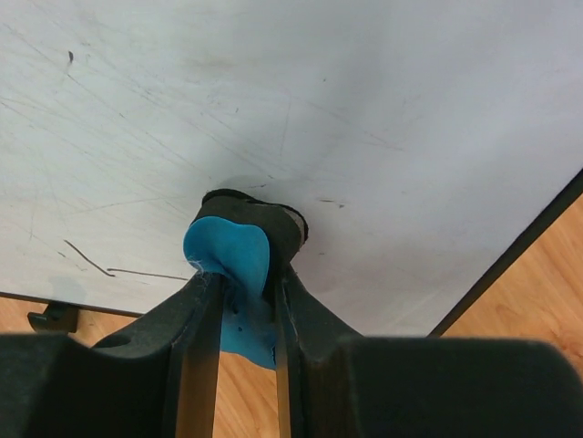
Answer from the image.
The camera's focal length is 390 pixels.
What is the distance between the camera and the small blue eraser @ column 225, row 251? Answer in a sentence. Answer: From the lens, the small blue eraser @ column 225, row 251 is about 11.8 cm away.
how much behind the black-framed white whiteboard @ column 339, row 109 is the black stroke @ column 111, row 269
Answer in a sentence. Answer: Along the optical axis, the black stroke @ column 111, row 269 is offset behind the black-framed white whiteboard @ column 339, row 109 by 7.9 cm.
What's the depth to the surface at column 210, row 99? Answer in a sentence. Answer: The distance between the lens and the surface at column 210, row 99 is 12.1 cm.
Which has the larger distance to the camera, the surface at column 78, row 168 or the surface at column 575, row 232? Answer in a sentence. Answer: When the surface at column 78, row 168 and the surface at column 575, row 232 are compared by camera distance, the farther is the surface at column 575, row 232.
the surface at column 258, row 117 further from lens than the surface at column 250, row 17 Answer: Yes
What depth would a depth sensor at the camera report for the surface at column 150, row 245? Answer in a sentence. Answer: The distance between the camera and the surface at column 150, row 245 comes out to 17.9 cm.
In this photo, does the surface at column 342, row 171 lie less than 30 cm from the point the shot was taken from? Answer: Yes
